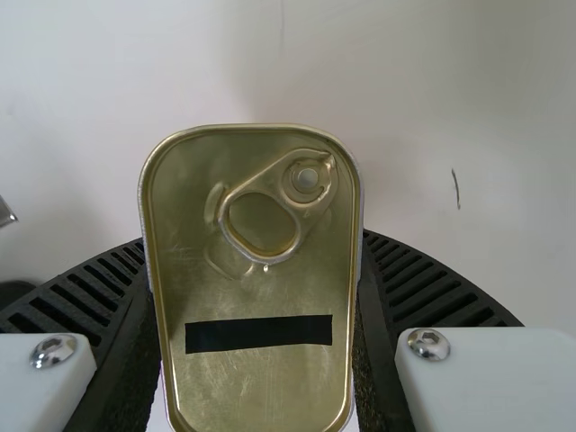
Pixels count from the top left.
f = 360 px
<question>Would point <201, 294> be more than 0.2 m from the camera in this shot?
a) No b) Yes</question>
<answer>a</answer>
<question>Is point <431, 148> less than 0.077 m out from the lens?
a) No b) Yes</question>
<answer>a</answer>
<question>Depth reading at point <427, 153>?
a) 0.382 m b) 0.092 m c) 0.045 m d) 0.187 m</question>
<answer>d</answer>
